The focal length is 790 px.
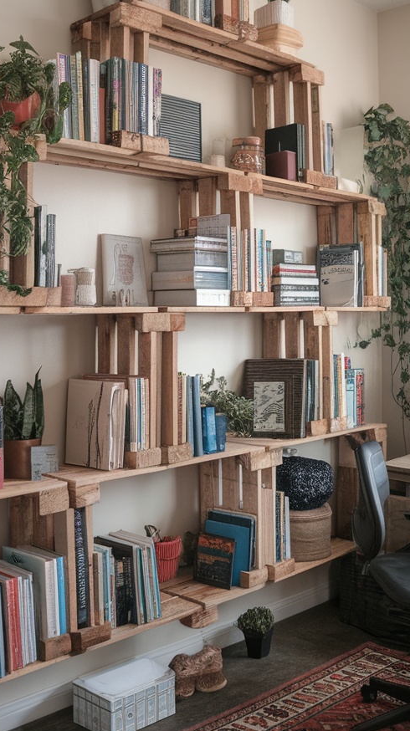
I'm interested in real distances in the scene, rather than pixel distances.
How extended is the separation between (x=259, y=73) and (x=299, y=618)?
8.16 feet

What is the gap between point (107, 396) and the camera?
2.65m

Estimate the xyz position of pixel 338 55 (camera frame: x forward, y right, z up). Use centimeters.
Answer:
(399, 68, 158)

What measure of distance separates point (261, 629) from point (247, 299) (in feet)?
4.29

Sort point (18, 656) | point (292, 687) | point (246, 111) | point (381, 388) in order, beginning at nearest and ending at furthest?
1. point (18, 656)
2. point (292, 687)
3. point (246, 111)
4. point (381, 388)

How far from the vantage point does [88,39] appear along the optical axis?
2.76 meters

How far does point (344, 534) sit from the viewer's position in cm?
388

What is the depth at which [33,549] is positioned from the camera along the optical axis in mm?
2597

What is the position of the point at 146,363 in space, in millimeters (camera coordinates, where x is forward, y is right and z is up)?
(2800, -207, 8)

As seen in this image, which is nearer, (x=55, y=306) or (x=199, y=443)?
(x=55, y=306)

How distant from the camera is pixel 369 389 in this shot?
4.25 m

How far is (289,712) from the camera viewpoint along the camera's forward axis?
2777 millimetres

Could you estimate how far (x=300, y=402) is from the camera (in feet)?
11.0

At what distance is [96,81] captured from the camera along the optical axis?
258 cm

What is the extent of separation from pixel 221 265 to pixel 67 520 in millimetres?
1106

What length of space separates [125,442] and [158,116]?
3.76 ft

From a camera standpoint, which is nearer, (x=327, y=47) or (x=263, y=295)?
(x=263, y=295)

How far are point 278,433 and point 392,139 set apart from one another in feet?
5.69

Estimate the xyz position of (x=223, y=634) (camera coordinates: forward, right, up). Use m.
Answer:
(3.38, 0.08, -1.14)

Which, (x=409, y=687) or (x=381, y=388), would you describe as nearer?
(x=409, y=687)

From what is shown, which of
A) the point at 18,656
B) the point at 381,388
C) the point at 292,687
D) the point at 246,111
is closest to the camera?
the point at 18,656

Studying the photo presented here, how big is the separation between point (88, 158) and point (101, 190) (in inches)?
7.0

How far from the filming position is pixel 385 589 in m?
2.57
